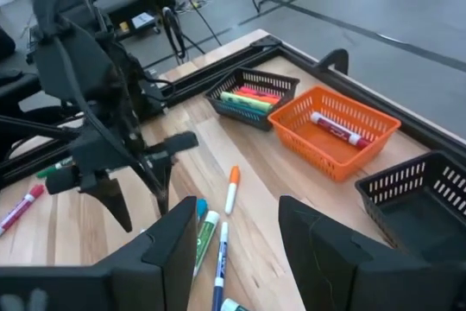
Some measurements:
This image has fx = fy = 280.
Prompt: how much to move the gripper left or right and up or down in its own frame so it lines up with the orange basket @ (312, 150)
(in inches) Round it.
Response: 5 inches right / 3 inches down

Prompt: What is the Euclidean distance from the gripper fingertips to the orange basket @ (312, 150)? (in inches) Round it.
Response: approx. 12 inches

